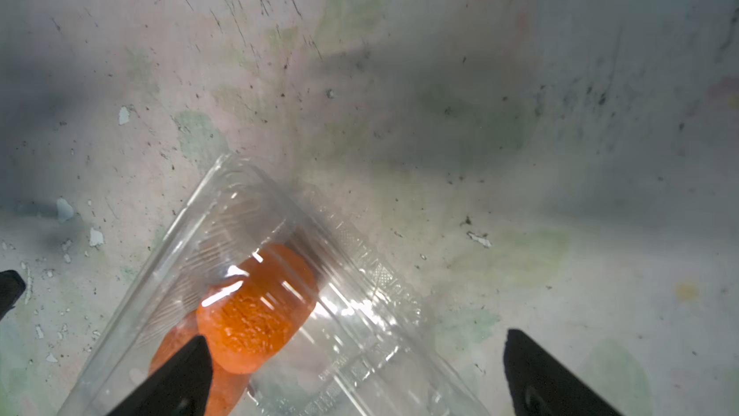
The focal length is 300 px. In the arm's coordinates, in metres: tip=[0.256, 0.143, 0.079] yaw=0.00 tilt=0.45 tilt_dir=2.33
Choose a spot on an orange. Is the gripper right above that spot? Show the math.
Orange: pixel (249, 323)
Where the gripper would land: (390, 257)
Offset right in the picture ≈ -0.060 m
Offset up in the picture ≈ -0.023 m
Picture right, in the arm's axes = (cos(yaw), sin(yaw)) = (cos(0.00), sin(0.00)) = (1.000, 0.000)
Picture up, in the arm's axes = (-sin(yaw), cos(yaw)) = (0.000, 1.000)
Move = offset right · picture right + offset up · picture up = -0.060 · (1.000, 0.000) + (-0.023) · (0.000, 1.000) = (-0.060, -0.023) m
Goal = tip + move = (0.256, 0.143) + (-0.060, -0.023) = (0.196, 0.120) m
Distance to move = √((-0.060)² + (-0.023)²) = 0.064 m
Lined up (within 0.02 m)? 0.064 ≥ 0.02, so no
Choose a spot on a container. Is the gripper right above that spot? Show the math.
Container: pixel (356, 374)
Where the gripper would land: (390, 257)
Offset right in the picture ≈ -0.019 m
Offset up in the picture ≈ -0.070 m
Picture right, in the arm's axes = (cos(yaw), sin(yaw)) = (cos(0.00), sin(0.00)) = (1.000, 0.000)
Picture up, in the arm's axes = (-sin(yaw), cos(yaw)) = (0.000, 1.000)
Move = offset right · picture right + offset up · picture up = -0.019 · (1.000, 0.000) + (-0.070) · (0.000, 1.000) = (-0.019, -0.070) m
Goal = tip + move = (0.256, 0.143) + (-0.019, -0.070) = (0.237, 0.073) m
Distance to move = √((-0.019)² + (-0.070)²) = 0.073 m
Lined up (within 0.02 m)? 0.073 ≥ 0.02, so no
